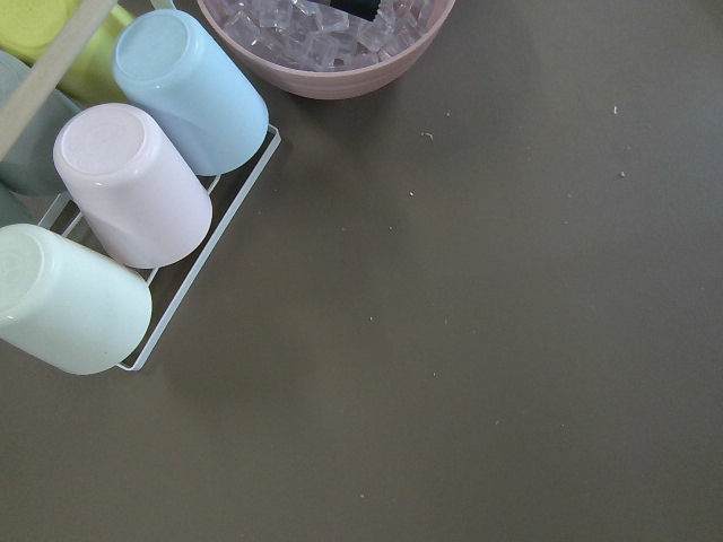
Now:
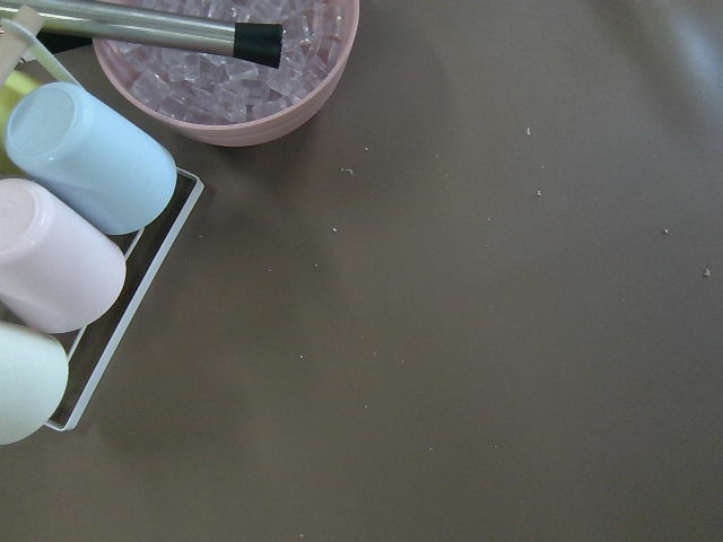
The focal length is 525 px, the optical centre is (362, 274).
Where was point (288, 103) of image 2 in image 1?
[379, 59]
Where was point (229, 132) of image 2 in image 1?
[323, 81]
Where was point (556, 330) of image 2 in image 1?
[631, 312]
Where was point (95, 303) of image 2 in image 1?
[182, 241]
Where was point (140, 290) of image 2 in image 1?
[213, 239]
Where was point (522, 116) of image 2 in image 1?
[610, 93]
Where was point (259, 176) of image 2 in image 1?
[337, 134]
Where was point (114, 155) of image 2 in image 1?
[219, 89]
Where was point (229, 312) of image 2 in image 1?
[300, 268]
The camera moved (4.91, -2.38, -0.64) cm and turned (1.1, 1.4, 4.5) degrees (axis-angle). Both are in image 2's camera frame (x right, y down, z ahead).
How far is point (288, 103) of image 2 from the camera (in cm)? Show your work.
Same point in image 1: (379, 59)
Lens distortion: small
With the camera's turn undone = (379, 59) rotated by (-1.1, -1.4, -4.5) degrees = (350, 71)
Disparity in x = 350 - 288 = 62 px
Pixels from centre = 350 - 362 = -12 px
Depth = (focal length * move right - pixels from centre * move ahead) / disparity = (525 * 4.91 - (-12) * (-0.64)) / 62 = (2577.75 - 7.68) / 62 = 2570.07 / 62 = 41.5 cm
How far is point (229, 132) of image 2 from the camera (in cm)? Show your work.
Same point in image 1: (323, 81)
Lens distortion: small
With the camera's turn undone = (323, 81) rotated by (-1.1, -1.4, -4.5) degrees = (296, 96)
Disparity in x = 296 - 229 = 67 px
Pixels from centre = 296 - 362 = -66 px
Depth = (focal length * move right - pixels from centre * move ahead) / disparity = (525 * 4.91 - (-66) * (-0.64)) / 67 = (2577.75 - 42.24) / 67 = 2535.51 / 67 = 37.8 cm
